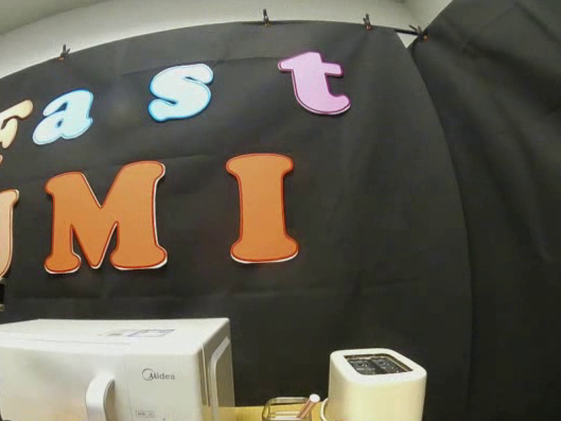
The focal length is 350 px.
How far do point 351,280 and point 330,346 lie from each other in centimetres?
18.3

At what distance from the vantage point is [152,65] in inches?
37.19

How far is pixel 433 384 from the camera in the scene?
0.704m

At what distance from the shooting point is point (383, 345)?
2.407 feet

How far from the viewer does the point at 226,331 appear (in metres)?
0.499

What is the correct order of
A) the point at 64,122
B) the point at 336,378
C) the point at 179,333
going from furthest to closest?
the point at 64,122
the point at 336,378
the point at 179,333

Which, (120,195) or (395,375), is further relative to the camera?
(120,195)

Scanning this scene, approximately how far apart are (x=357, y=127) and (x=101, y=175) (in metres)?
0.699

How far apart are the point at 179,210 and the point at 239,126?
29.6cm

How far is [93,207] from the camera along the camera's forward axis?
2.579 ft

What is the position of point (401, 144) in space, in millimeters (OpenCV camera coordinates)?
(335, -219, 899)

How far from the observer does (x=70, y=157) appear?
832 mm

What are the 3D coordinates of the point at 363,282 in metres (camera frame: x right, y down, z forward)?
(0.199, 0.187, 0.775)

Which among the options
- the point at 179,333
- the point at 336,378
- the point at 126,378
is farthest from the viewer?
the point at 336,378

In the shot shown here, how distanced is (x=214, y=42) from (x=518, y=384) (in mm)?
1392

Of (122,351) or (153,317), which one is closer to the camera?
(122,351)

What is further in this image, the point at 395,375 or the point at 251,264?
the point at 251,264

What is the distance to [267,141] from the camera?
34.11 inches

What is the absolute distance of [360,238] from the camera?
0.807 metres

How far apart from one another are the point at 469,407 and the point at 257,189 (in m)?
0.873

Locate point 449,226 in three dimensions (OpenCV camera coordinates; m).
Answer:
(0.450, 0.027, 0.832)

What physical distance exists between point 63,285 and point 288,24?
1.174m

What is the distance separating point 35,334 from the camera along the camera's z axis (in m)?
0.338
